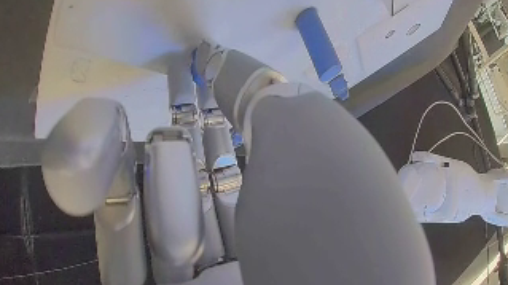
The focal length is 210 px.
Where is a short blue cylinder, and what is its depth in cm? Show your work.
Pixel: (309, 24)
Endpoints: (304, 12), (333, 77)
Apparent span = sqrt((333 - 304)^2 + (77 - 12)^2) = 71 px
Physical span: about 4.3 cm
Distance from the camera = focal length * physical span / apparent span = 210 * 4.3 / 71 = 12.7 cm
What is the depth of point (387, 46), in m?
0.258
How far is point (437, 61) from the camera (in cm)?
52.7
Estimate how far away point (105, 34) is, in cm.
9.3
